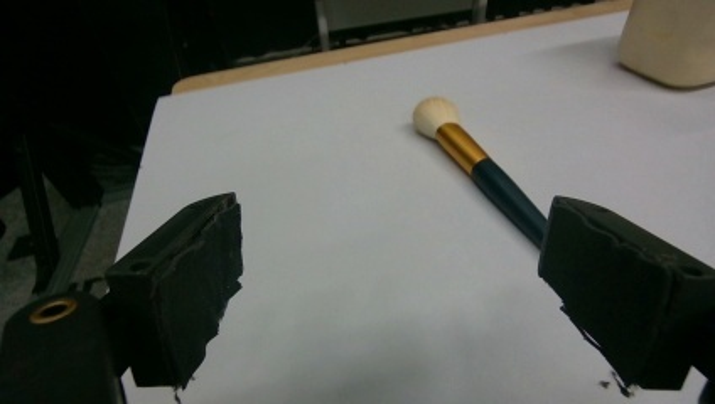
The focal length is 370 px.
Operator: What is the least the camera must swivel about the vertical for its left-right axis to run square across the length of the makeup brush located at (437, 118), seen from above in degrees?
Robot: 21°.
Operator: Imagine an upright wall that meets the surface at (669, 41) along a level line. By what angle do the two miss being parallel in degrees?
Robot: 3°.
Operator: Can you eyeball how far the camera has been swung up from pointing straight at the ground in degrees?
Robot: 47°.
